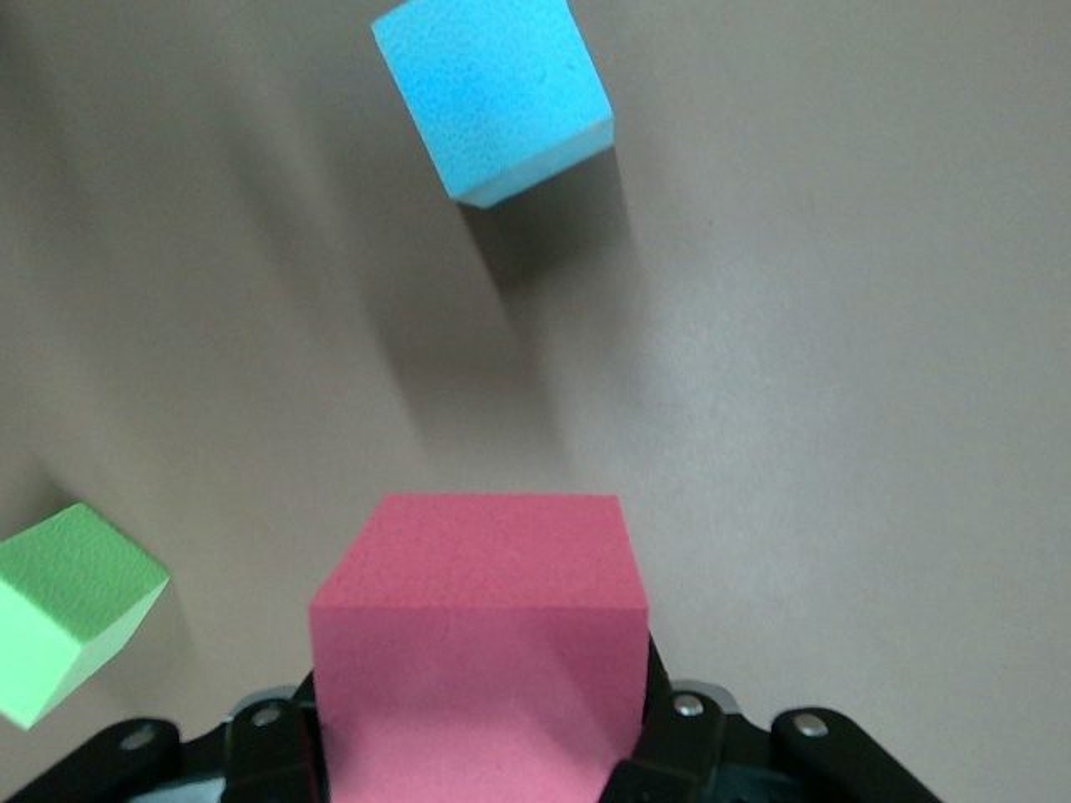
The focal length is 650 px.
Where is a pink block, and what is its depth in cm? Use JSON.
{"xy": [477, 623], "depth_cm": 10.5}
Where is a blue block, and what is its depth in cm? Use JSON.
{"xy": [496, 76], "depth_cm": 20.1}
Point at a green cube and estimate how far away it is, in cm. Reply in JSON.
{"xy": [79, 586], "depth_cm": 28.8}
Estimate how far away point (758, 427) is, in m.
0.28
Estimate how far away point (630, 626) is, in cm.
10.6
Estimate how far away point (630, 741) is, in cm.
11.0
